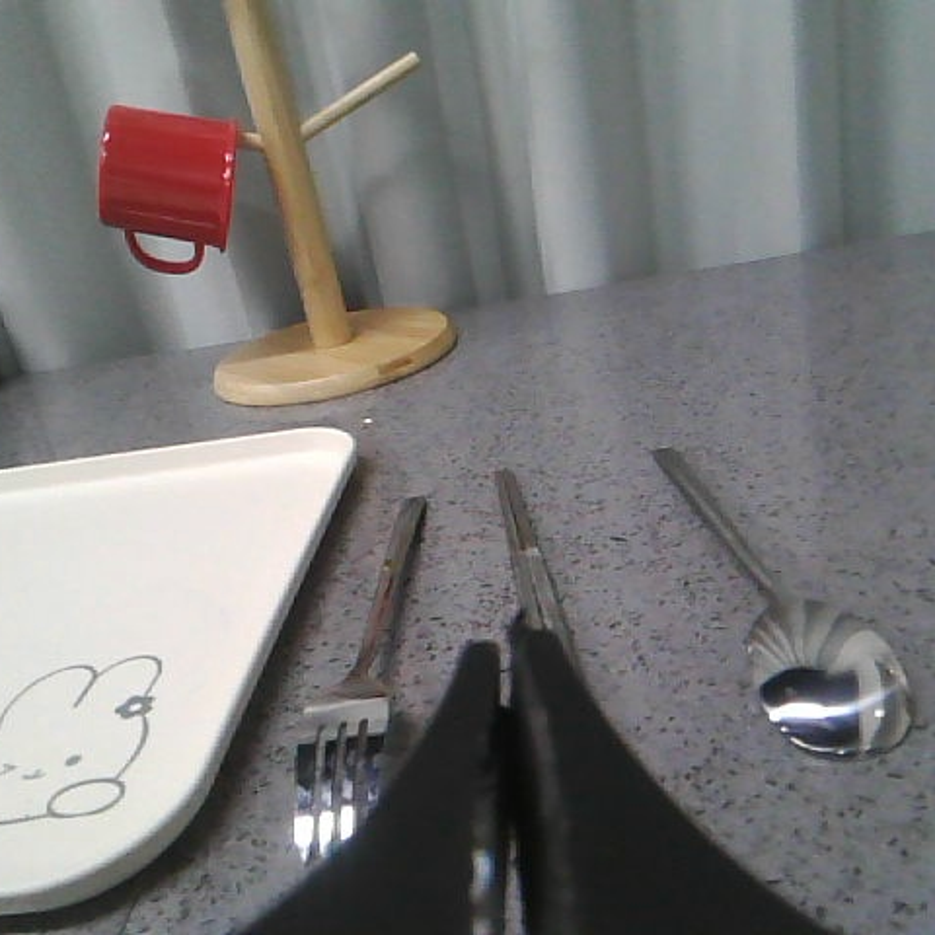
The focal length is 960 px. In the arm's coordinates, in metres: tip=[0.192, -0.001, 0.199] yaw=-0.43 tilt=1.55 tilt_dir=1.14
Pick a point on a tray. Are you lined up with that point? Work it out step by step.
Tray: pixel (82, 612)
Spot straight below the gripper: below the picture
Gap right in the picture ≈ -0.173 m
Gap up in the picture ≈ 0.207 m
Picture right, in the arm's axes = (cos(yaw), sin(yaw)) = (cos(-0.43), sin(-0.43)) = (0.909, -0.417)
Picture up, in the arm's axes = (-sin(yaw), cos(yaw)) = (0.417, 0.909)
Move = gap right × picture right + gap up × picture up = -0.173 × (0.909, -0.417) + 0.207 × (0.417, 0.909) = (-0.071, 0.260) m
New position = tip + move = (0.192, -0.001) + (-0.071, 0.260) = (0.121, 0.259) m
Length of the move = √((-0.071)² + 0.260²) = 0.270 m
Lined up (within 0.02 m)? 0.270 ≥ 0.02, so no
